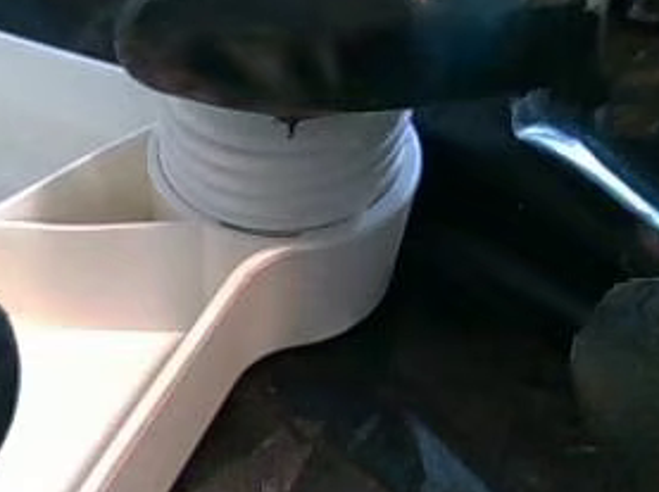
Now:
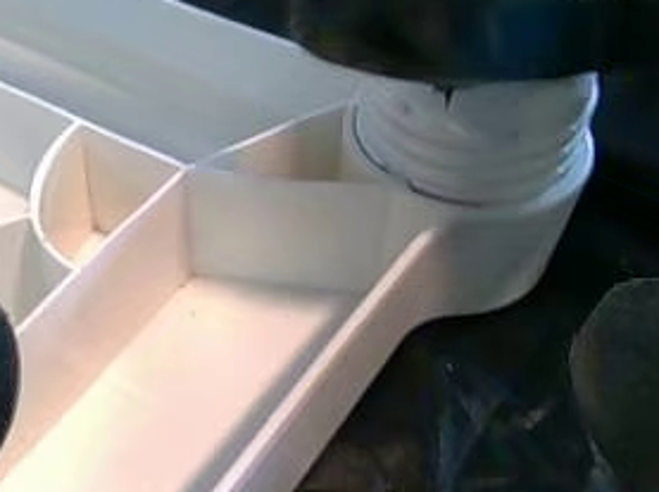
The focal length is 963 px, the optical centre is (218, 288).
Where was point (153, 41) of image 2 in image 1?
out of view
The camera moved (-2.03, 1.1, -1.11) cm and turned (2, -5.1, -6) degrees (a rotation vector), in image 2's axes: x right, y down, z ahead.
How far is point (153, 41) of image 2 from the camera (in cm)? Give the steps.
Same point in image 1: out of view, so can't triangulate
Depth: about 22.2 cm
